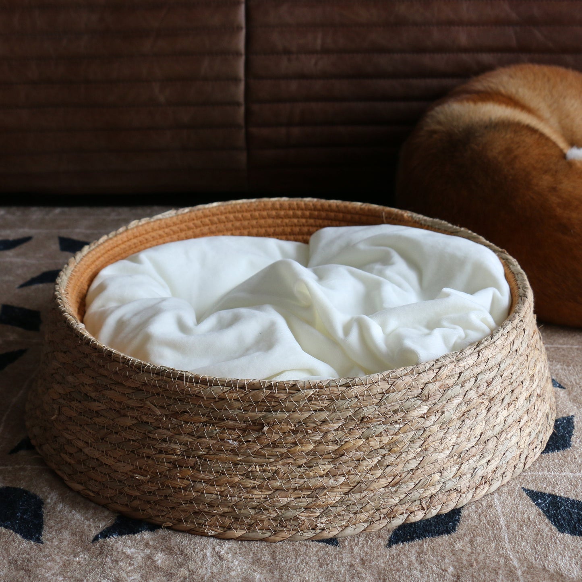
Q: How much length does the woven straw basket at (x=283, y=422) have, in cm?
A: 47.0 cm
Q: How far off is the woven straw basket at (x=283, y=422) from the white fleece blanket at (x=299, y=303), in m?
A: 0.178 m
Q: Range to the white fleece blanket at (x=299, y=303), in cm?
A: 96.2 cm
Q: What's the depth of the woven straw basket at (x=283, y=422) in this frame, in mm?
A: 816 mm
